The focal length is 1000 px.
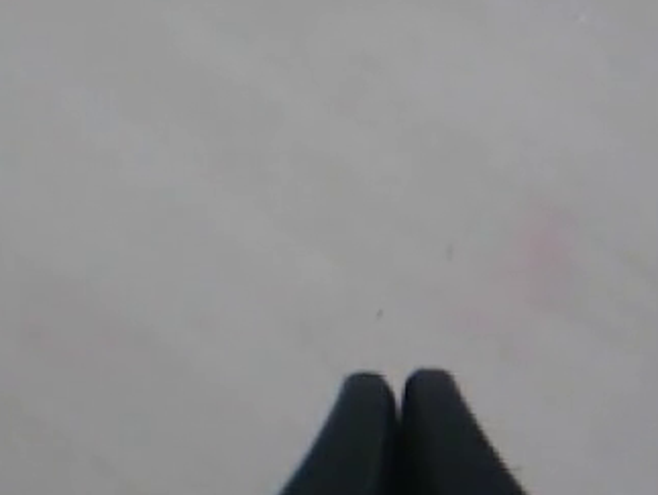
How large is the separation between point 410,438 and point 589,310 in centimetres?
39.3

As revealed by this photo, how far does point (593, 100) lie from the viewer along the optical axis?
565 mm

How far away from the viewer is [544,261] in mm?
487

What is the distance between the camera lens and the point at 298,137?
0.50m

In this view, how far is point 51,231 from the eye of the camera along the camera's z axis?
44.4 cm

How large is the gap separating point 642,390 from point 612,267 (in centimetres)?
6.7

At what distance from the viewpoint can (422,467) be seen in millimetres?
94

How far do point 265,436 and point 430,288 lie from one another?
0.11 meters

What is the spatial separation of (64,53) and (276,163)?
119 mm

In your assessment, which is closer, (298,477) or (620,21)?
(298,477)

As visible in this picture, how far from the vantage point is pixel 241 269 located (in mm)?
450

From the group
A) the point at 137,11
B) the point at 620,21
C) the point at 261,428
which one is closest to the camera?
the point at 261,428

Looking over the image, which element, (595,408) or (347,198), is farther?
(347,198)

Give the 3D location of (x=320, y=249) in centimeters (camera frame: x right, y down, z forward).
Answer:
(-0.4, 0.1, 46.5)

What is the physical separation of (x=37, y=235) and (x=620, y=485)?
0.27m

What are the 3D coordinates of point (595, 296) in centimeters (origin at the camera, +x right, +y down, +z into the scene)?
(12.9, 2.4, 48.0)

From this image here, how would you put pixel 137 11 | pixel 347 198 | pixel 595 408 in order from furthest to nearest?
pixel 137 11 → pixel 347 198 → pixel 595 408

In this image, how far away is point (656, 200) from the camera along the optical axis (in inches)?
20.78

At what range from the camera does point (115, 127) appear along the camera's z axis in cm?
48.4

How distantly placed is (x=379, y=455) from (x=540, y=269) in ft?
1.31

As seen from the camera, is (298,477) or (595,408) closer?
(298,477)

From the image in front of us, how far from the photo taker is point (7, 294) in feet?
1.39

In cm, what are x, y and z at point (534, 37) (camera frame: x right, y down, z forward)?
(12.3, -12.6, 58.8)
